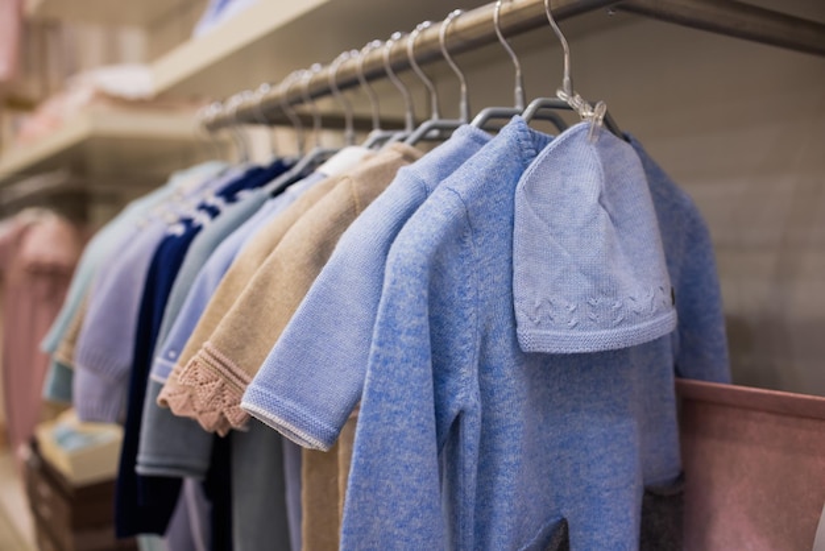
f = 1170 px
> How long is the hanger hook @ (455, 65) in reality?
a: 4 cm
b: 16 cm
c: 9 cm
c: 9 cm
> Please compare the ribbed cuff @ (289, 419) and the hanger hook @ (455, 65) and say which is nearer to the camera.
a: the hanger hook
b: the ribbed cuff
b: the ribbed cuff
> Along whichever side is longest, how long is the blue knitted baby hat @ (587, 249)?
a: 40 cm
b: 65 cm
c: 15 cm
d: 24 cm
c: 15 cm
